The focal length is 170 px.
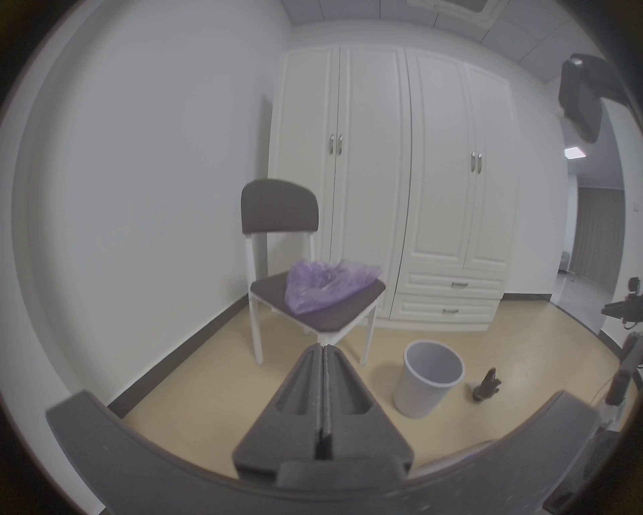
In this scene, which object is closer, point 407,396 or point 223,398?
point 407,396

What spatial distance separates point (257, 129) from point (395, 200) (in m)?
1.09

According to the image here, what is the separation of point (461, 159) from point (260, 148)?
4.418 feet

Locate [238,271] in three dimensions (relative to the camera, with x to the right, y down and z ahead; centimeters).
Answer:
(-56.0, 8.8, 111.5)

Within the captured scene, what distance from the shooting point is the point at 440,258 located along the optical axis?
857 millimetres

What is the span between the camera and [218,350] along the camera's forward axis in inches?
29.68

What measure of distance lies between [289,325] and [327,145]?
1.07m

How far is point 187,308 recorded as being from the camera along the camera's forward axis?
0.70 meters

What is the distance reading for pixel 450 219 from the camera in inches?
31.32

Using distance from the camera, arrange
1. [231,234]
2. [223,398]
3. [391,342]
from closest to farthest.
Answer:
1. [223,398]
2. [391,342]
3. [231,234]

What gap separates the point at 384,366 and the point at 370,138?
3.772ft

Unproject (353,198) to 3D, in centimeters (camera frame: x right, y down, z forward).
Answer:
(16.9, -31.5, 87.8)

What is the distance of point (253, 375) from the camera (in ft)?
2.12

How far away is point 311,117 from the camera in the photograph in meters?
0.80

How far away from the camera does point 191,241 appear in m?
0.71

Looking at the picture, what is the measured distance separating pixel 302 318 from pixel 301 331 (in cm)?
64.7

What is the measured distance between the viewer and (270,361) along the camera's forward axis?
0.74m

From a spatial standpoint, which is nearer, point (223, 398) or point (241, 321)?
point (223, 398)

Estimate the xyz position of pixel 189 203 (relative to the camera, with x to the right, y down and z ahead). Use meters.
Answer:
(-0.609, -0.252, 0.666)

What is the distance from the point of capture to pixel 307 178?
0.90 meters

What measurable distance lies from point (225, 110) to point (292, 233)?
0.84 meters

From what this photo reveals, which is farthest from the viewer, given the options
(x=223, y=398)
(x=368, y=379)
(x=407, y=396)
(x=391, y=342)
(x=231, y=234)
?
(x=231, y=234)
